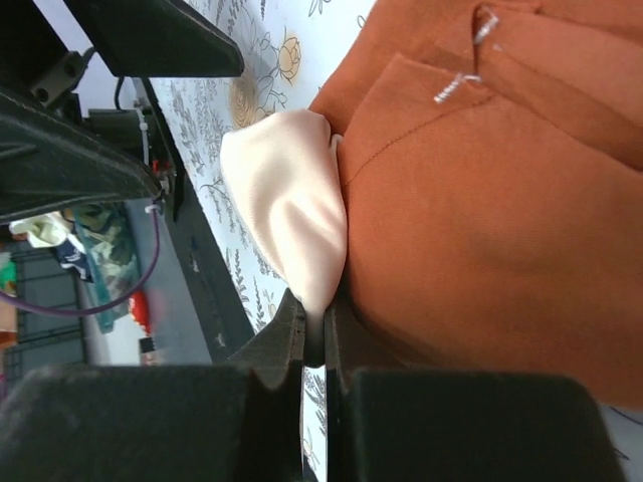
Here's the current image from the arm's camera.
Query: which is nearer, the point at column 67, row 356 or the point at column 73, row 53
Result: the point at column 73, row 53
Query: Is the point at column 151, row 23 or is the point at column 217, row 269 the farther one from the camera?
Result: the point at column 217, row 269
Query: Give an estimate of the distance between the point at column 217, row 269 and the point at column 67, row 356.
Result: 2409 mm
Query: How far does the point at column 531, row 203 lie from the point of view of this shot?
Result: 75 mm
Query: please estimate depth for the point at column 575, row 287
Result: 73 mm
